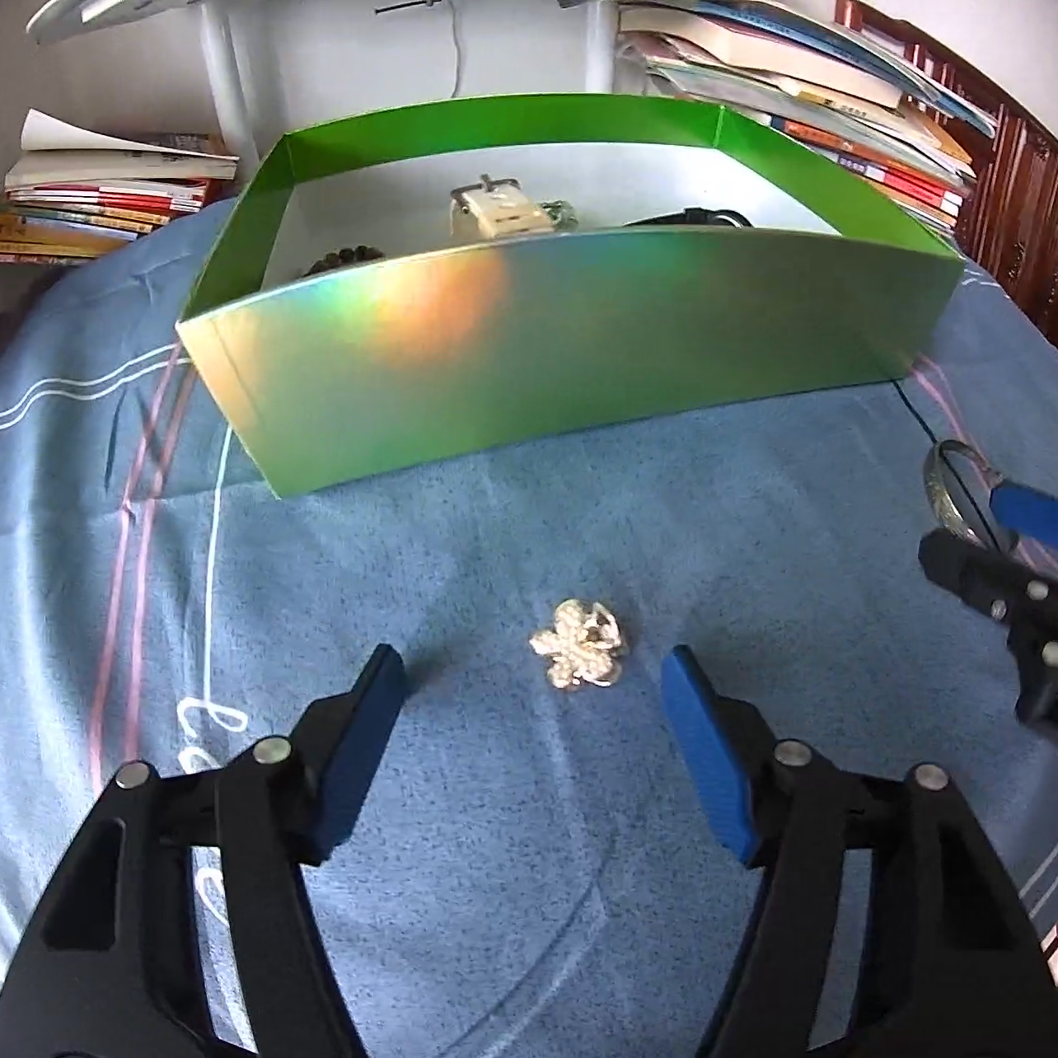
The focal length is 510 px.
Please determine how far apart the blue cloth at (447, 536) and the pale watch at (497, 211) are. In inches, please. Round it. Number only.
4
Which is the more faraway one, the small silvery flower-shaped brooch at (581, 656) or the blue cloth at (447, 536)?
blue cloth
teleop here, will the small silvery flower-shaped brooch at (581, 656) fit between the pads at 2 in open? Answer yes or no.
Yes
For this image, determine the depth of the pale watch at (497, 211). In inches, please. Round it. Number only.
6
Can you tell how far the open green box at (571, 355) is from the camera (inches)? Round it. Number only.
5
